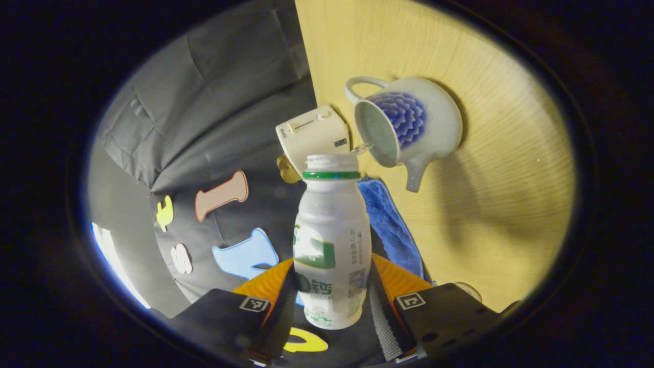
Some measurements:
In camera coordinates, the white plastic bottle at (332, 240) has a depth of 9.2 cm.
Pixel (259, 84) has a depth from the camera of 55.8 cm.
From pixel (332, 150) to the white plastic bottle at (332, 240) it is 36.2 cm.
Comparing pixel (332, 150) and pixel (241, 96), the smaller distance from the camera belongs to pixel (332, 150).
